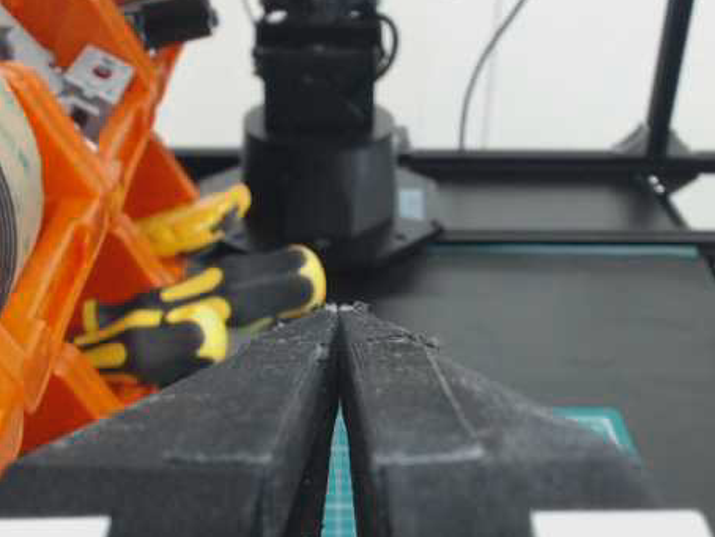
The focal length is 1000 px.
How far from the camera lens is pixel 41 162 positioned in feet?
0.97

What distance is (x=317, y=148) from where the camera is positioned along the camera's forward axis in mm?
779

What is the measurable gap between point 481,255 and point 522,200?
0.405 ft

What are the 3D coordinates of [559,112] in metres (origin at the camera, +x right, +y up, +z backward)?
(0.438, 0.338, -2.175)

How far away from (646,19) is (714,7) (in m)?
0.14

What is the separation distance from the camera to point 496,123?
218.7 centimetres

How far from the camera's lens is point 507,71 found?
2135mm

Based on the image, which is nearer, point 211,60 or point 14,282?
point 14,282

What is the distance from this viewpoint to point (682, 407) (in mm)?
110

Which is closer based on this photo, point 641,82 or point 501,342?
point 501,342

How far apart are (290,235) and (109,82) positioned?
1.380 feet

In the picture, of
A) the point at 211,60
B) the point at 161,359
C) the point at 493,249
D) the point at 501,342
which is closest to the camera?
the point at 161,359

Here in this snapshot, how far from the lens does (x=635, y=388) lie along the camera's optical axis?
0.12 metres

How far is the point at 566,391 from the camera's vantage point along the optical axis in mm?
146

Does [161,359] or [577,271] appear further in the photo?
[577,271]

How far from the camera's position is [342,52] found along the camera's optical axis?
78.8 cm

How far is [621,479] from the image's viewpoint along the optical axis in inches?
2.43

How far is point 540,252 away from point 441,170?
7.01 inches

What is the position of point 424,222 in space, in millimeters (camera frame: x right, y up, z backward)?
(55, 38, -832)

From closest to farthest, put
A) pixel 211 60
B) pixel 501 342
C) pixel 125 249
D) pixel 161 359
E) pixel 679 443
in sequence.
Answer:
1. pixel 679 443
2. pixel 161 359
3. pixel 125 249
4. pixel 501 342
5. pixel 211 60

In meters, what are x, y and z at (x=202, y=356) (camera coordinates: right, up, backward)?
(-0.059, -0.033, -0.378)

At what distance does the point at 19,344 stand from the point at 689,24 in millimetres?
817

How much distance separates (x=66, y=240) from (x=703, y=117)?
79.21 inches
